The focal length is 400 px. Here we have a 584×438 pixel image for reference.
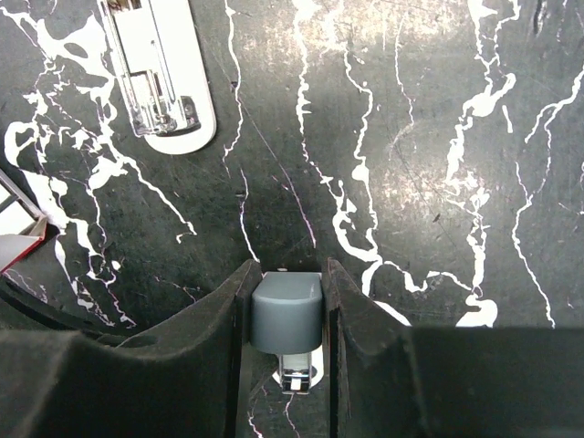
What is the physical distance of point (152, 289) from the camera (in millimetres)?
195

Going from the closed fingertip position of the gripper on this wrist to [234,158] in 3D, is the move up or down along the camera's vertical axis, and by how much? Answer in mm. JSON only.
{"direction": "up", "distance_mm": 45}

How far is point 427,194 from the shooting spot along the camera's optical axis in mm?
170

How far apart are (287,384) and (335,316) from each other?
0.05 m

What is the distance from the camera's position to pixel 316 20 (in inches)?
6.02

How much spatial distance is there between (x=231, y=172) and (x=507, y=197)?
0.12m

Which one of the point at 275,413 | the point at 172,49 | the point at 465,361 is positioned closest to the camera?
the point at 465,361

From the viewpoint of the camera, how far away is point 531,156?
6.37 inches

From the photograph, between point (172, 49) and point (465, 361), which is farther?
point (172, 49)

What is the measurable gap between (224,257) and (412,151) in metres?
0.10

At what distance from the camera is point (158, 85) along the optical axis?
0.15m

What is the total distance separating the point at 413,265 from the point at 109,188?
0.14 meters

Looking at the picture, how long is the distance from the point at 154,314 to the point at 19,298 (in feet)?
0.21

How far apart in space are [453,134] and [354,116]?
0.138ft

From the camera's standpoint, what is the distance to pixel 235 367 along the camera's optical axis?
0.310 feet

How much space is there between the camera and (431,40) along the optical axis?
0.497 ft

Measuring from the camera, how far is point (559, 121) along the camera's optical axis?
157 mm

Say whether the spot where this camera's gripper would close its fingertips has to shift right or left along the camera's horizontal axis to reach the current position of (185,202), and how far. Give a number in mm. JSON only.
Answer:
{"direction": "left", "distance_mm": 47}

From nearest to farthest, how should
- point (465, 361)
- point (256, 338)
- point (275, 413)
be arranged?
point (465, 361) → point (256, 338) → point (275, 413)

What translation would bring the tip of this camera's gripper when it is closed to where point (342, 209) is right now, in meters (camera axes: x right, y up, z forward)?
(0.023, 0.023, 0.026)

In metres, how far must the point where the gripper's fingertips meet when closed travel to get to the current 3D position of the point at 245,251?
0.04

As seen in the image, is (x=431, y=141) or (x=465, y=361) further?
(x=431, y=141)

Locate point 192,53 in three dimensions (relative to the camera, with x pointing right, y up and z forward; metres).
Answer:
(-0.038, 0.063, 0.152)

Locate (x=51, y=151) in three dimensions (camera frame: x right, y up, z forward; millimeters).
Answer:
(-105, 30, 177)

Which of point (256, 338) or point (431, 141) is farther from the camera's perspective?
point (431, 141)

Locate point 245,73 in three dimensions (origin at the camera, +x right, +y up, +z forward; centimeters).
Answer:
(-1.9, 5.9, 16.1)

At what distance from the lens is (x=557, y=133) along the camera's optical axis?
0.519 ft
